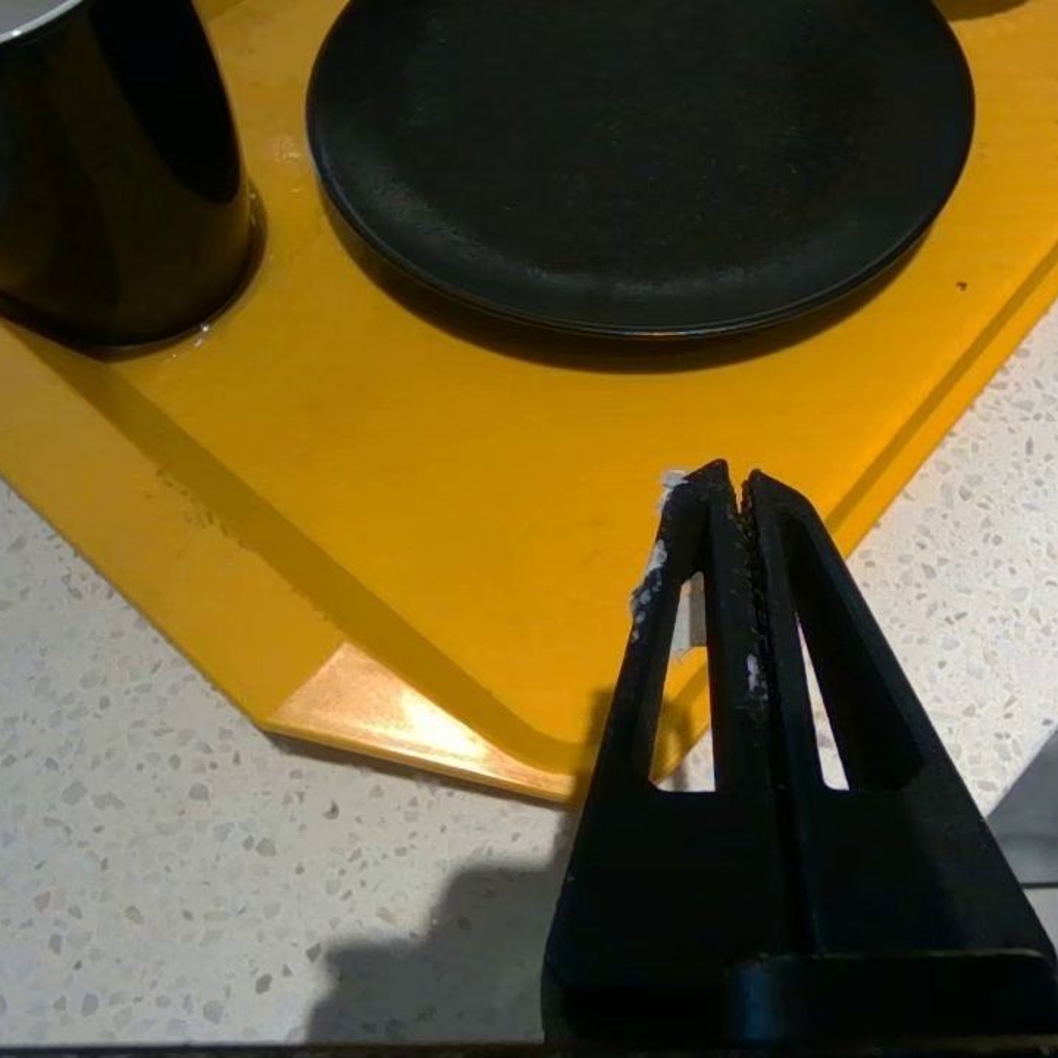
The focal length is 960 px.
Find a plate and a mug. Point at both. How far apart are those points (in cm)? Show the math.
Plate: at (639, 146), depth: about 29.9 cm
Mug: at (31, 162), depth: about 20.7 cm
Difference in the image plane: about 13.7 cm
Depth difference = 29.9 - 20.7 = 9.2 cm
Distance = sqrt(difference in the image plane^2 + depth difference^2) = sqrt(13.7^2 + 9.2^2) = 16.5 cm
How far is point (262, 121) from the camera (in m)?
0.312
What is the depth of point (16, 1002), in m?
0.198
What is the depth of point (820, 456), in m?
0.259
